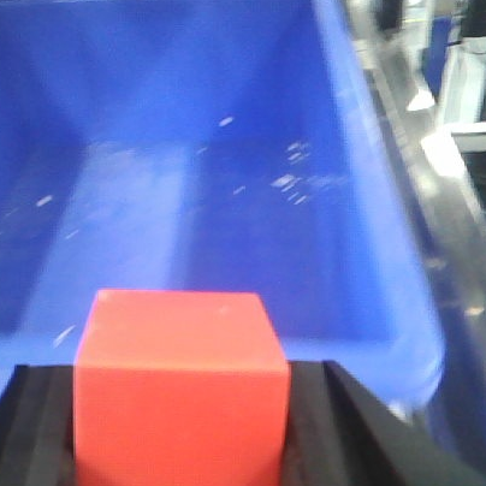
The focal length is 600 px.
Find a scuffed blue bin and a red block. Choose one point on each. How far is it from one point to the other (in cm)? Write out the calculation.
Scuffed blue bin: pixel (150, 203), depth ≈ 61.2 cm
Red block: pixel (179, 430), depth ≈ 9.3 cm
Difference in the image plane ≈ 7.3 cm
Depth difference = 61.2 - 9.3 = 51.9 cm
Straight-line distance = √(difference in the image plane² + depth difference²) = √(7.3² + 51.9²) = 52.4 cm
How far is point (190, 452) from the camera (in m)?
0.10
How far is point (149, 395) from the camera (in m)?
0.09
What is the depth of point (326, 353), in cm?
24.1
